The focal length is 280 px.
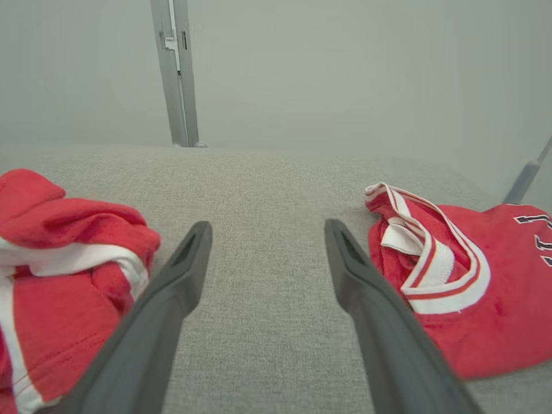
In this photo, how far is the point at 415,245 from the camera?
23.1 cm

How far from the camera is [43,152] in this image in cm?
38.0

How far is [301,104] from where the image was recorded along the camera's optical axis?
717 mm

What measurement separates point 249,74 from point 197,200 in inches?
19.19

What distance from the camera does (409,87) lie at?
699 mm

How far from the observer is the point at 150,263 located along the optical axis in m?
0.184

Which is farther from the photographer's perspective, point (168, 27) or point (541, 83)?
point (541, 83)

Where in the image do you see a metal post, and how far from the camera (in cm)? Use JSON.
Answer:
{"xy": [171, 69], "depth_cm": 65.0}

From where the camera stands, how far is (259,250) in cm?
24.8

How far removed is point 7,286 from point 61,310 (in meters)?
0.041

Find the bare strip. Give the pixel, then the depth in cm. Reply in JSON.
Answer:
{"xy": [269, 229], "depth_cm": 27.1}

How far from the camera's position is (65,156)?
37.0 centimetres

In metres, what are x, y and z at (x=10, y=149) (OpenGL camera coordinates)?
(-0.397, 0.087, -0.384)

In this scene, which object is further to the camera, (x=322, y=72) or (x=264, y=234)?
(x=322, y=72)

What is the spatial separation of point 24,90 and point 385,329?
0.927 m

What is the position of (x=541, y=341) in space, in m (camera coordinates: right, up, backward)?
(0.171, -0.087, -0.183)

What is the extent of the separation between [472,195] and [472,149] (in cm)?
52.6

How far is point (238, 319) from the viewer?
195 millimetres

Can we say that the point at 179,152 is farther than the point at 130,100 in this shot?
No
